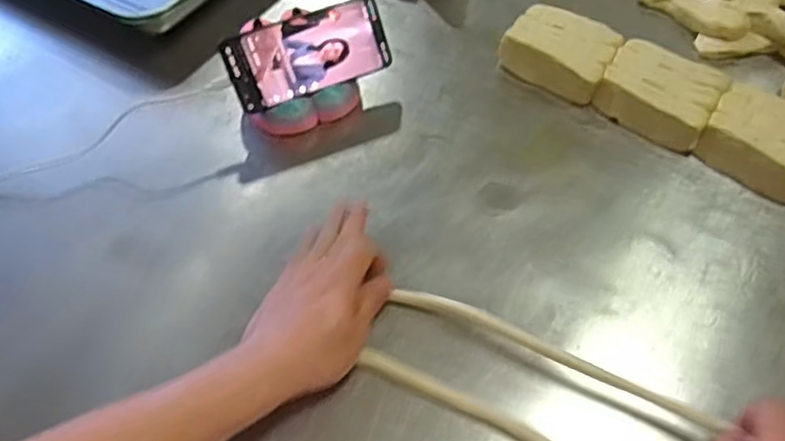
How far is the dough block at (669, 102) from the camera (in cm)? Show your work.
Endpoints: (607, 65), (709, 119)
Actual size ≈ 12.2 cm
Size in the image = sqrt((709 - 607)^2 + (119 - 65)^2) = 115 px
Focal length ≈ 640 px
Depth = focal length * actual size / size in the image = 640 * 12.2 / 115 = 67.9 cm
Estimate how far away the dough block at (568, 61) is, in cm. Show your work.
Endpoints: (506, 30), (604, 73)
Actual size ≈ 11.9 cm
Size in the image = sqrt((604 - 506)^2 + (73 - 30)^2) = 107 px
Depth = focal length * actual size / size in the image = 640 * 11.9 / 107 = 71.2 cm
